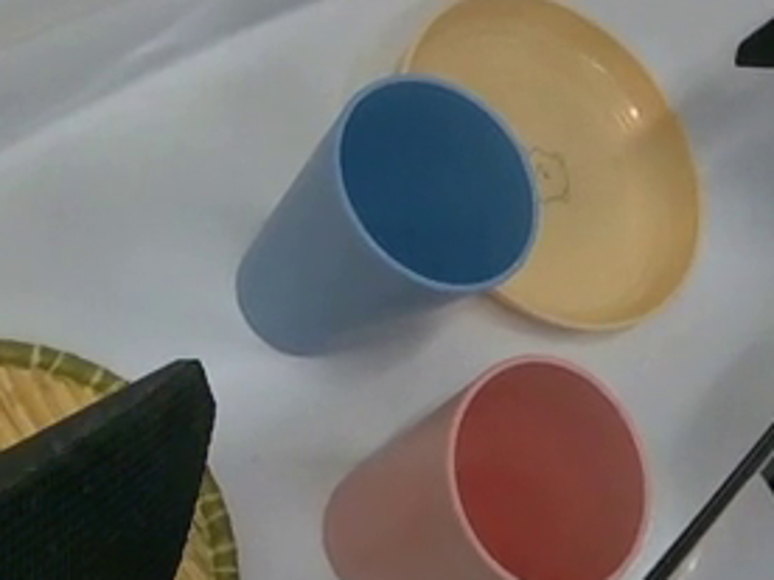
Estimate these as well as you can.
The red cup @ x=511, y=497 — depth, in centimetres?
approx. 45.5 centimetres

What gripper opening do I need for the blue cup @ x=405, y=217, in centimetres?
approx. 8.0 centimetres

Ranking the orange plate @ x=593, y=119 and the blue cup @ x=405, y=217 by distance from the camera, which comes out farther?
the orange plate

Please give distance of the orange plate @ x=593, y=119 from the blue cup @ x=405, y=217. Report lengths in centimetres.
approx. 21.2 centimetres

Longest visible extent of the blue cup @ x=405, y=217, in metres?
approx. 0.131 metres

